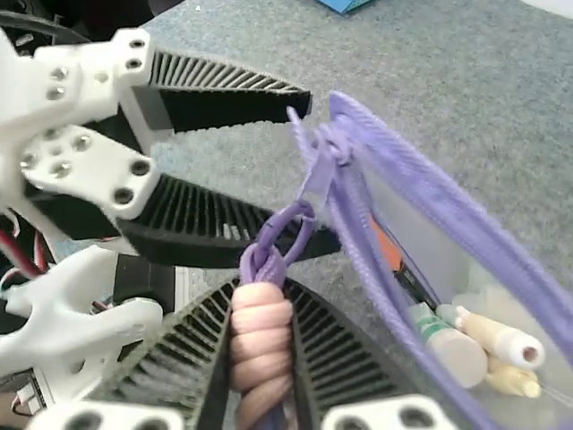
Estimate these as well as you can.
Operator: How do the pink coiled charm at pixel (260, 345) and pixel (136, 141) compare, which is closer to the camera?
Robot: the pink coiled charm at pixel (260, 345)
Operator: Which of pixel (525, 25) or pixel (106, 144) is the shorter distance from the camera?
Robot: pixel (106, 144)
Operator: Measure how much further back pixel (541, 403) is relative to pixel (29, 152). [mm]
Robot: 128 millimeters
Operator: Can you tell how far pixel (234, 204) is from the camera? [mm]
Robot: 135 millimeters
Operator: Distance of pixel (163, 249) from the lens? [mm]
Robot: 125 millimeters
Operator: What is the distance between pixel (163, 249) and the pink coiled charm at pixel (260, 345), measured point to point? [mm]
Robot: 45 millimeters
